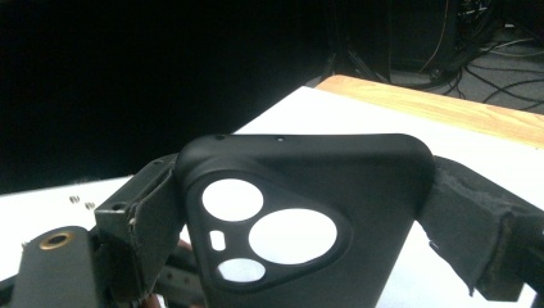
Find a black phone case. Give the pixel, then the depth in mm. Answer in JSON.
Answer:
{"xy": [358, 193], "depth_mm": 82}

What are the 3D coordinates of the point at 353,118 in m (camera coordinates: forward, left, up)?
(0.468, -0.138, 0.058)

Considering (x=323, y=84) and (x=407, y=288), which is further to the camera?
(x=323, y=84)

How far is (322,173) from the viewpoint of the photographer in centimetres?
7.8

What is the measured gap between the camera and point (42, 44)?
751 millimetres

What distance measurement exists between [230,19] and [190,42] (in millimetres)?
201

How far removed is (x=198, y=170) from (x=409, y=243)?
0.276 metres

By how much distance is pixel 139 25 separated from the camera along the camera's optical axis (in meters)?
0.897

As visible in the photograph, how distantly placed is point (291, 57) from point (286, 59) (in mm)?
42

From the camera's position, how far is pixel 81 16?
2.594 feet

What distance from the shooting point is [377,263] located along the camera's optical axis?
9.6cm

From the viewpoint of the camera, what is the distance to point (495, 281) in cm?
6.6

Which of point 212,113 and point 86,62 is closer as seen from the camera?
point 86,62

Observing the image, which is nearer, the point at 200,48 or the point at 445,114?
the point at 445,114

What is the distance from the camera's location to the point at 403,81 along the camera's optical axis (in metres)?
1.585

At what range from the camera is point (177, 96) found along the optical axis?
3.467 ft

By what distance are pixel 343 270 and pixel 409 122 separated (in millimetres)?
383

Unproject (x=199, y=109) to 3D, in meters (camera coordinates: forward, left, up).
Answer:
(1.135, 0.292, 0.178)
